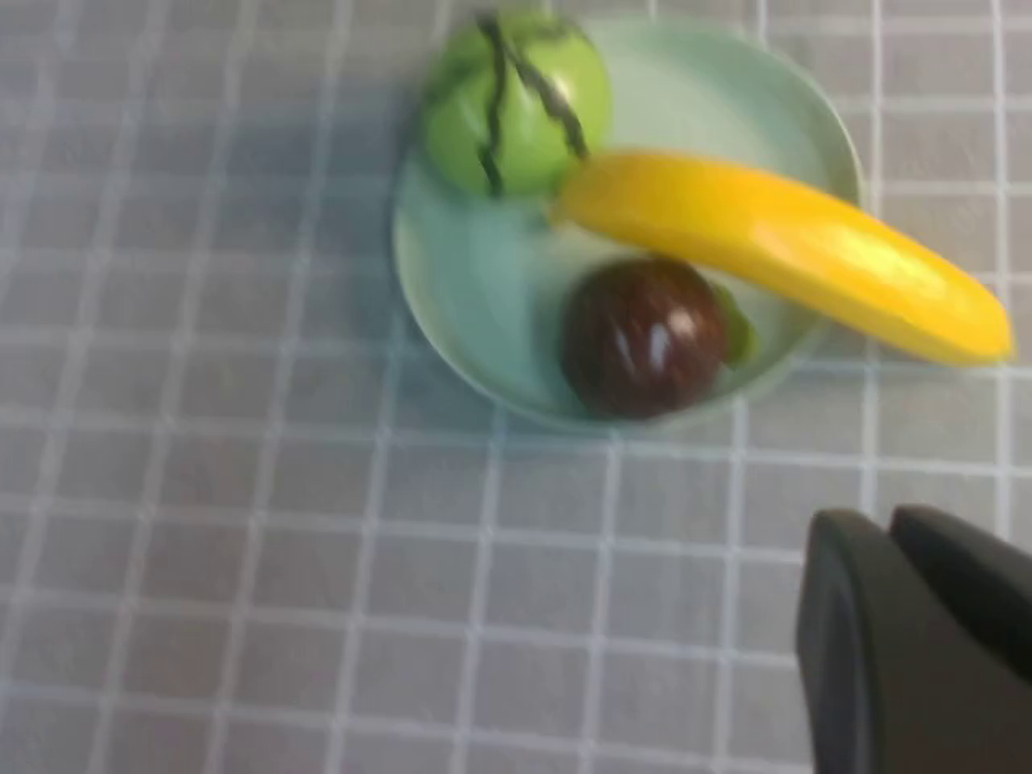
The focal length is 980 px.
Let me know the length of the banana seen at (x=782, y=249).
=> 17 cm
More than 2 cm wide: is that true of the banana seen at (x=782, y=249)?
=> yes
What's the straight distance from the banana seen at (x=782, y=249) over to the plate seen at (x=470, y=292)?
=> 14 cm
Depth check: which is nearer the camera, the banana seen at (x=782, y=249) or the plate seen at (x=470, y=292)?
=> the banana
